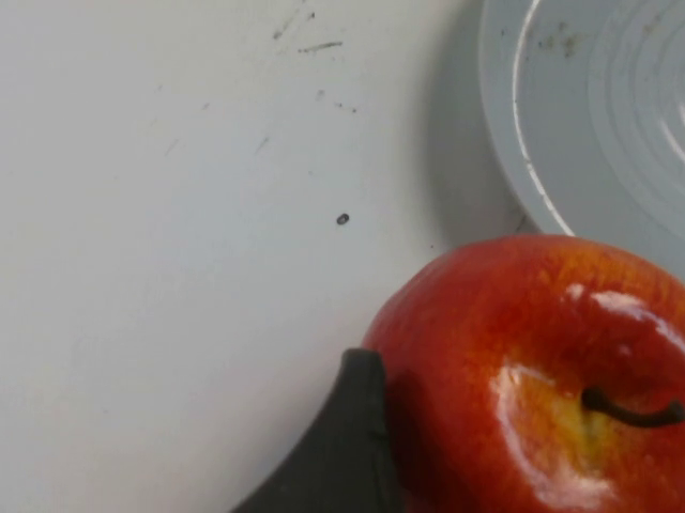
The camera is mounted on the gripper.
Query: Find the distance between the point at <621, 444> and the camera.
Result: I'd say 9.7 centimeters.
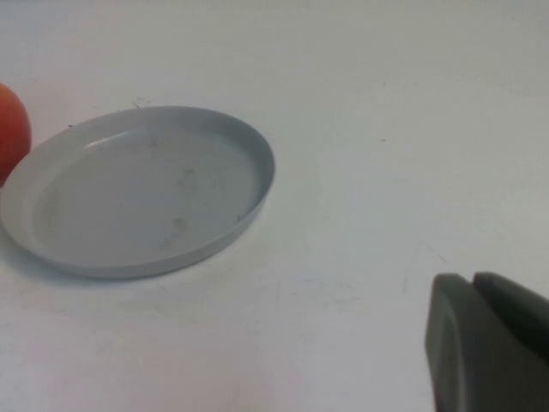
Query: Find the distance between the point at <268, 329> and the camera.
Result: I'd say 28.1 centimeters.
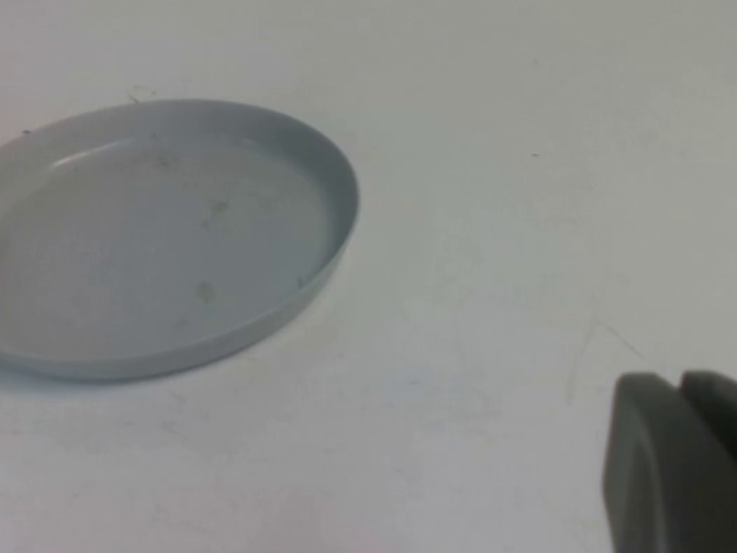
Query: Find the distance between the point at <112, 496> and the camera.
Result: I'd say 27.0 centimeters.
